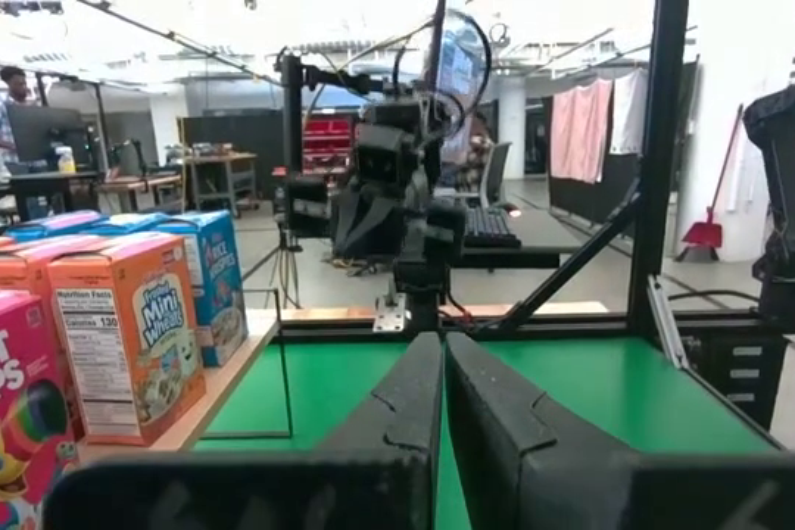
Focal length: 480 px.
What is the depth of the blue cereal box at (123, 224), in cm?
40.0
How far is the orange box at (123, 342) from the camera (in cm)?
30.6
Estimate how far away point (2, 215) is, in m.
4.740
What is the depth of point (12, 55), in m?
4.494
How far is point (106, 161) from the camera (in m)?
4.776
